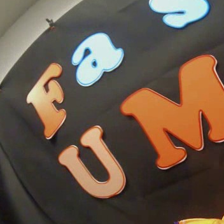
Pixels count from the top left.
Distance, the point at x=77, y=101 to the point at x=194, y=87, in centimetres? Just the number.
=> 49.4
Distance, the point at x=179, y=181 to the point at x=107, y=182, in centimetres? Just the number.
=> 31.2
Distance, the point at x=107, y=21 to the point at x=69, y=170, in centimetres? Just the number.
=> 79.2
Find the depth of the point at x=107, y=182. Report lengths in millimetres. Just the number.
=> 842
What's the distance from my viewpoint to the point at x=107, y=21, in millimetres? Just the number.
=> 883
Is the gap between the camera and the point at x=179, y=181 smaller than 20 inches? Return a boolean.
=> false
